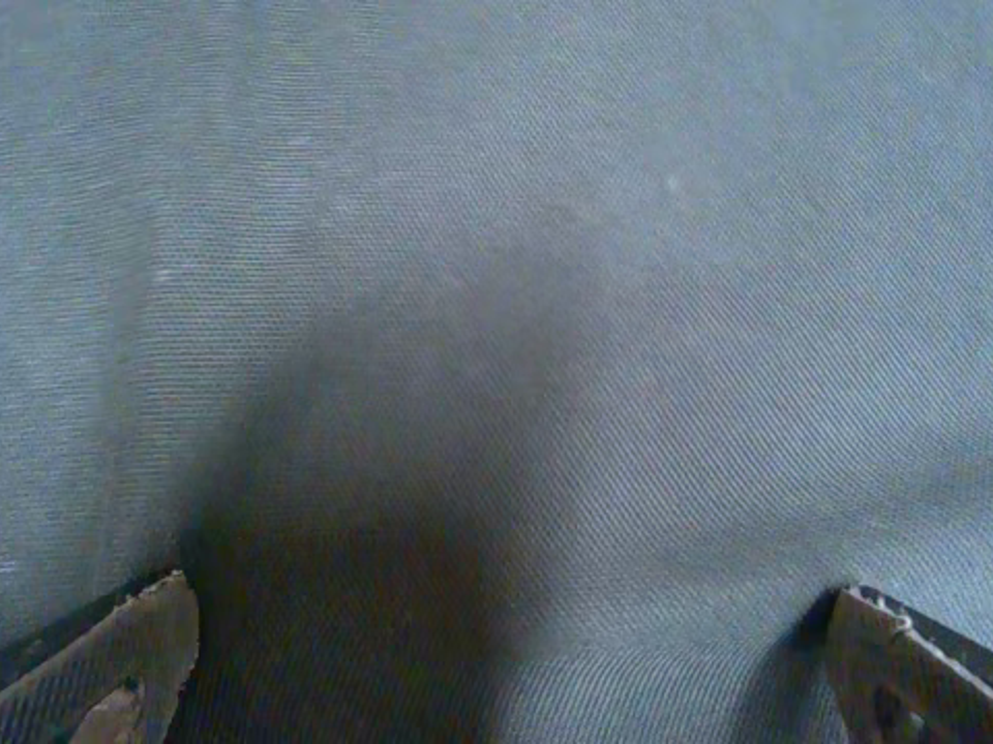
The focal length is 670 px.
To aim at the grey garment near (559, 327), where should the TCP go, across and up or down (millimetres)? Format: JSON Use signs: + is right and down.
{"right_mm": 8, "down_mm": -31}
Give the along-axis distance from the fingertip plane to the grey garment near (559, 327). Report lengths in millimetres. Format: JSON
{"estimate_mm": 29}
